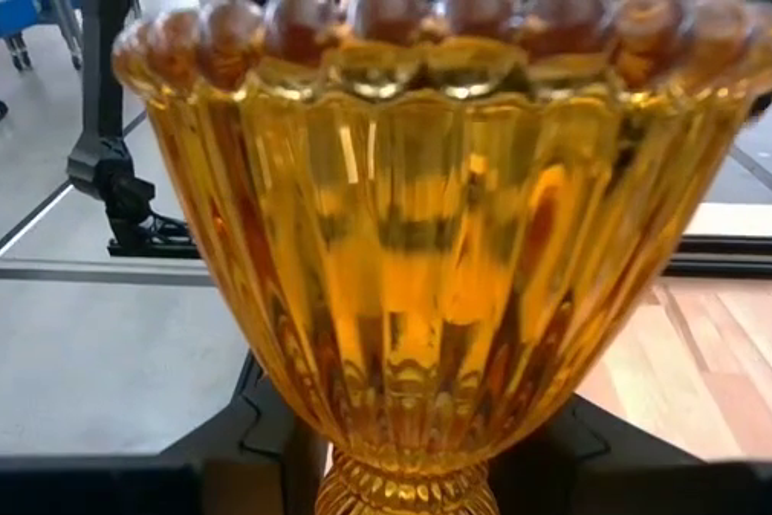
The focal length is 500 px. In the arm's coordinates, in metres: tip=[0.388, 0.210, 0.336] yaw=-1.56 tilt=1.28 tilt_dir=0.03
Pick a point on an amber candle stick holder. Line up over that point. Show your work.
Amber candle stick holder: at (444, 158)
Where the gripper would land: below the picture
Gap right in the picture ~ 0.004 m
Gap up in the picture ~ -0.027 m (measured parallel to the ground, though from here the point appears above the landing spot)
Picture right, in the arm's axes = (cos(yaw), sin(yaw)) = (cos(-1.56), sin(-1.56)) = (0.011, -1.000)
Picture up, in the arm's axes = (-sin(yaw), cos(yaw)) = (1.000, 0.011)
Move = gap right * picture right + gap up * picture up = 0.004 * (0.011, -1.000) + (-0.027) * (1.000, 0.011) = (-0.027, -0.004) m
Target = tip + move = (0.388, 0.210) + (-0.027, -0.004) = (0.361, 0.206) m
Length of the move = sqrt((-0.027)**2 + (-0.004)**2) = 0.027 m
Lined up to begin with (within 0.02 m)? 0.027 >= 0.02, so no
